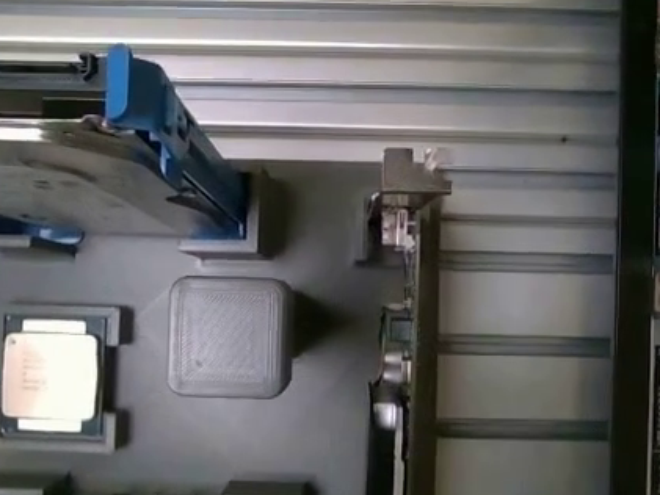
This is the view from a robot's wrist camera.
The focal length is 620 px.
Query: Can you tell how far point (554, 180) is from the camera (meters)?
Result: 0.288m
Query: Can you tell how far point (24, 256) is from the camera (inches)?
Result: 11.3in
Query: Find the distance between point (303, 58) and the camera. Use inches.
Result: 11.8in
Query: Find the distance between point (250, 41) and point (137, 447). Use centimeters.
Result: 19.6cm
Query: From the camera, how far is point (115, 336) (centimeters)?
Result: 27.1cm
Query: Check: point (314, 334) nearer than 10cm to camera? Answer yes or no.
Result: no
